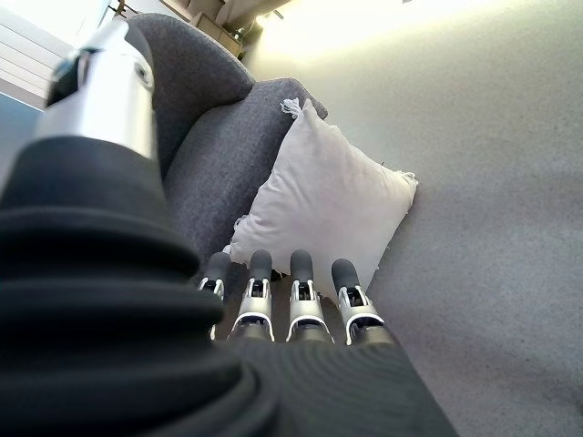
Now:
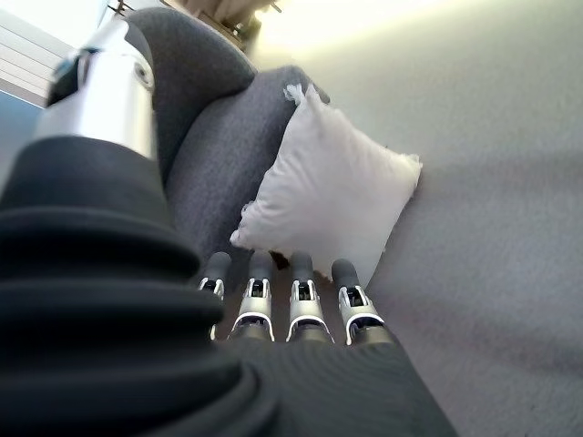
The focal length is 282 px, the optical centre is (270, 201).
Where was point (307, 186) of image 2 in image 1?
[300, 202]
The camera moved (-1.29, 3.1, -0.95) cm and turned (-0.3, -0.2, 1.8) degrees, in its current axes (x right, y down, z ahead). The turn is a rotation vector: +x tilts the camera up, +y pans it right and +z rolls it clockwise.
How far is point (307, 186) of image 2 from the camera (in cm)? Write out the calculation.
Same point in image 1: (300, 202)
Lens distortion: small
Corrected for the turn = (300, 202) rotated by (0.3, 0.2, -1.8) degrees = (301, 200)
Disparity in y = 200 - 186 = 14 px
Pixels from centre = 200 - 201 = -1 px
Depth = (focal length * move down - pixels from centre * move ahead) / disparity = (282 * 3.1 - (-1) * (-0.95)) / 14 = (874.2 - 0.95) / 14 = 873.25 / 14 = 62.4 cm
